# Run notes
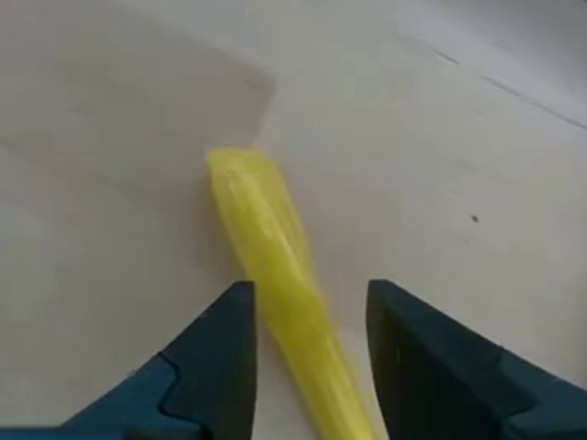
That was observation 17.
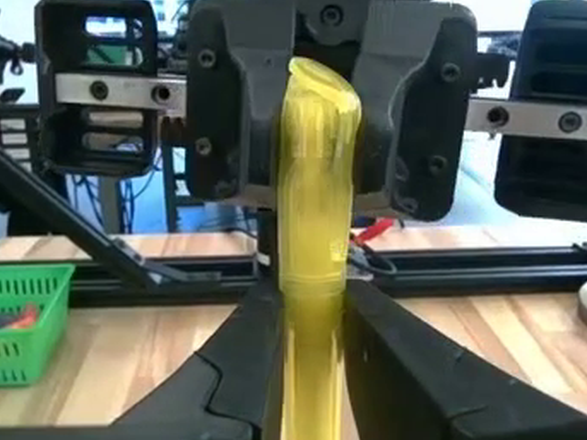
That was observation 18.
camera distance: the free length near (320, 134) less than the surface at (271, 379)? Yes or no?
No
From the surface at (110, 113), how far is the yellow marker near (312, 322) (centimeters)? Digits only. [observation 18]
11.6
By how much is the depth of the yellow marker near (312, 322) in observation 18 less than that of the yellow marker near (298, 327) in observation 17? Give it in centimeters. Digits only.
2.6
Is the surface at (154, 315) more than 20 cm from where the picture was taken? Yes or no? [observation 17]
No
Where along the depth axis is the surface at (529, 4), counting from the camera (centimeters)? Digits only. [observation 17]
15.6
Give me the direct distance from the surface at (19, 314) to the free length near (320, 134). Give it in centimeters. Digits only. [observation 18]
46.6
